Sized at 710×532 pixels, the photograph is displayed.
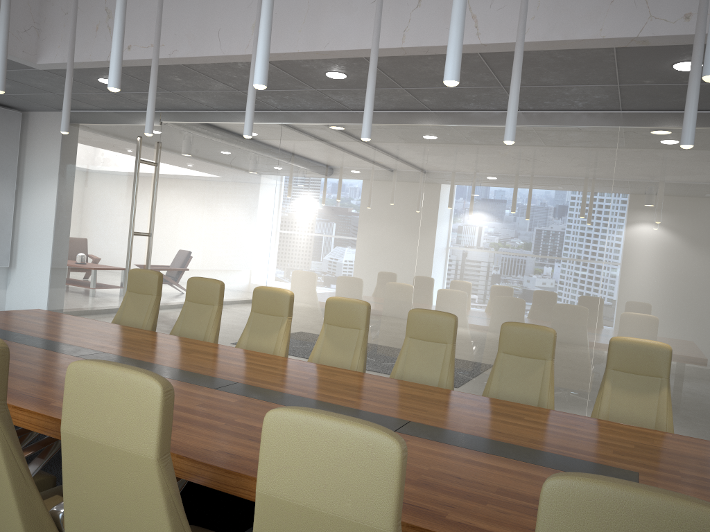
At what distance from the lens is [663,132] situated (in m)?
6.05

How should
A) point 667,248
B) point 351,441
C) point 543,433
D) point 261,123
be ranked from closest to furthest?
point 351,441 → point 543,433 → point 667,248 → point 261,123

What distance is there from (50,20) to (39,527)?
5885 mm

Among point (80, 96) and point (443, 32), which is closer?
point (443, 32)

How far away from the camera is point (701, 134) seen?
5.91 metres

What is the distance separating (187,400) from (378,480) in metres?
2.20

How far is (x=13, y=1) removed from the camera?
6.36m

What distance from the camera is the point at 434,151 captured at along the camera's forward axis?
703cm

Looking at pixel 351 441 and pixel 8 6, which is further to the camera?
pixel 8 6

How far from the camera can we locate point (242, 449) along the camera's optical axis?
2.84 metres

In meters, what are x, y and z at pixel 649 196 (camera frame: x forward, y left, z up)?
(6.10, -2.92, 0.69)

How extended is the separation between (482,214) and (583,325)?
62.3 inches

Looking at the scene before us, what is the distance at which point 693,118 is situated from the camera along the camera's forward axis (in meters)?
3.45

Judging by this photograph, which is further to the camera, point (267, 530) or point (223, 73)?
point (223, 73)

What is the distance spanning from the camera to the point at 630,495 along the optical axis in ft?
4.51

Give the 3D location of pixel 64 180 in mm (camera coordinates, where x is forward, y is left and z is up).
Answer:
(9522, 4504, 1326)

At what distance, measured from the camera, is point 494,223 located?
6731mm

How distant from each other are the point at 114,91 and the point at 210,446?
208 cm

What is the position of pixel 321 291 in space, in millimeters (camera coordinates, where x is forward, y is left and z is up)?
(7615, 416, -313)

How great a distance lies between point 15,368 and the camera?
386 cm

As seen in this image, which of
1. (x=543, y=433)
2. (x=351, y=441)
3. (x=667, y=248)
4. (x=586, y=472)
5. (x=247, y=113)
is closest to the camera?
(x=351, y=441)

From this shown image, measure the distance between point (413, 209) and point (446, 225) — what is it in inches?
17.4

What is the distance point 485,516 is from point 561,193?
186 inches
